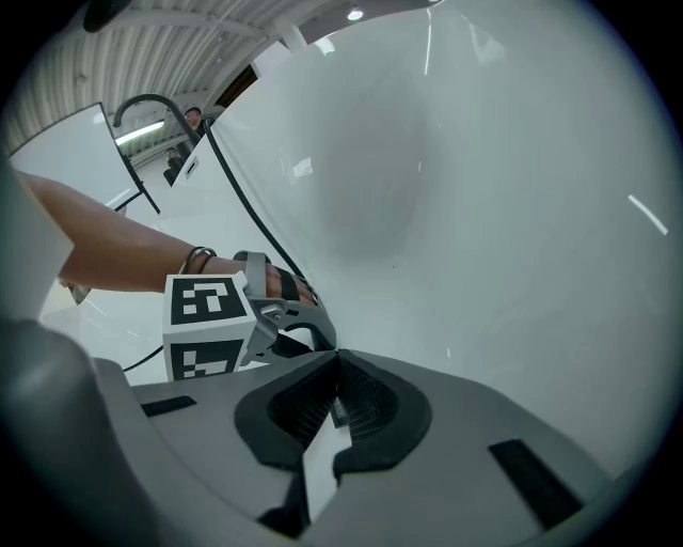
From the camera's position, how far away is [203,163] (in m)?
0.403

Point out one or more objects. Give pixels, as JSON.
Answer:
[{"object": "black cable", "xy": [247, 208]}]
